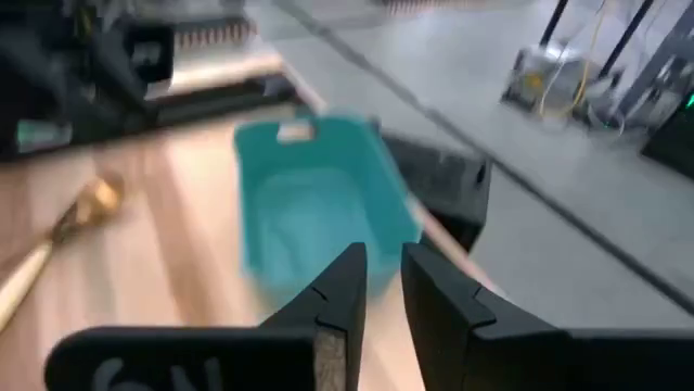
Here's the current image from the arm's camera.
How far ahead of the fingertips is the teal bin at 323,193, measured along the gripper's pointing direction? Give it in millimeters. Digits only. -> 298
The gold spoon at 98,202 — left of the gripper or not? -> yes
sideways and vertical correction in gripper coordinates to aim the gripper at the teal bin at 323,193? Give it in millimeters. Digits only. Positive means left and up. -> 45, -89
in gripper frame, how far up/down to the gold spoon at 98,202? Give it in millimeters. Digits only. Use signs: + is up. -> -73
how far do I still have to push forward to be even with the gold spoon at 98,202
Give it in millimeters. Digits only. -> 229
